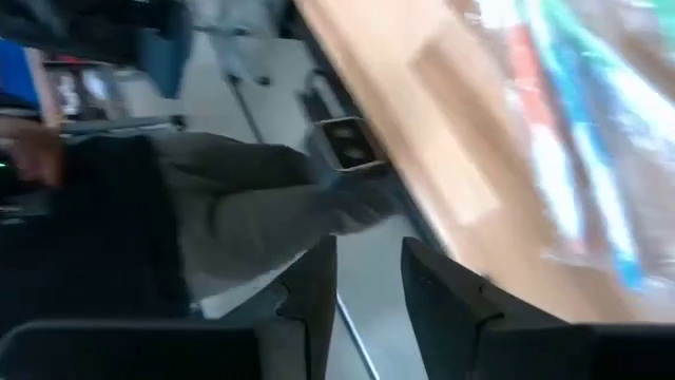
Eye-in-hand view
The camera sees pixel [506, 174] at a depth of 19.4 centimetres.
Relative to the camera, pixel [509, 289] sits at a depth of 20.8 centimetres.
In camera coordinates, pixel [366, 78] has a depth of 26.1 centimetres.
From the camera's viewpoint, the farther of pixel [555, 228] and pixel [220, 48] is pixel [220, 48].
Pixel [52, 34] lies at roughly 150.3 centimetres from the camera.
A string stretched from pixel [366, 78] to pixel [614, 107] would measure 15.7 centimetres.
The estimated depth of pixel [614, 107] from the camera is 15.1 centimetres.
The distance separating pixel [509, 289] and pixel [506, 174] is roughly 7.1 centimetres.
